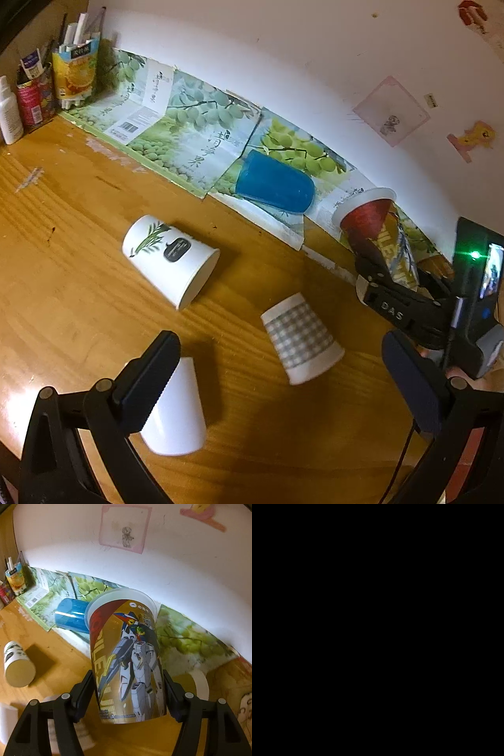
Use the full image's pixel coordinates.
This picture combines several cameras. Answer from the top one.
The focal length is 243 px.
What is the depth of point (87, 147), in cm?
24.0
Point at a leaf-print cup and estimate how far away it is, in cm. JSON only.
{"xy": [170, 260], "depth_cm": 19.6}
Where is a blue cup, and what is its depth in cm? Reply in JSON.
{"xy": [274, 187], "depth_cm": 31.1}
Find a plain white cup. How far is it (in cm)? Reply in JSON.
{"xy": [175, 410], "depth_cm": 16.1}
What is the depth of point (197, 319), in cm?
24.8
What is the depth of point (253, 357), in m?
0.261
